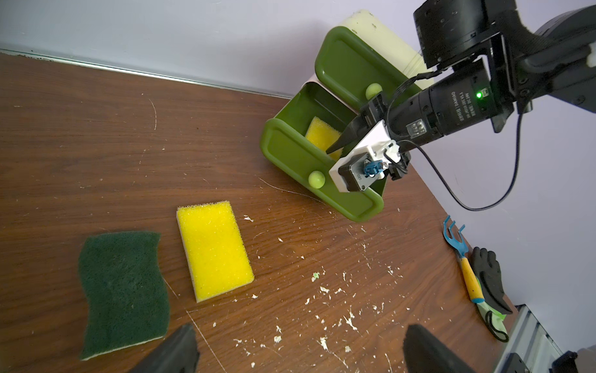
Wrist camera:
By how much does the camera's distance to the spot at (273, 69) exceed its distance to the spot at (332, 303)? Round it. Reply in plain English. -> About 23cm.
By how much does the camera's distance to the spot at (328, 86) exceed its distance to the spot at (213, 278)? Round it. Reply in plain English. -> About 10cm.
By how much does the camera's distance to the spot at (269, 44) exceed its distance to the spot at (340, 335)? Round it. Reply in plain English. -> About 20cm.
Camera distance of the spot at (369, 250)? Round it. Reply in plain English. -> 42cm from the camera.
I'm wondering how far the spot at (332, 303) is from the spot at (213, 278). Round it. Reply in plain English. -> About 18cm, straight-line.
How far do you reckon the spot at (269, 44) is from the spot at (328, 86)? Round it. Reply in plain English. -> Straight line: 23cm.
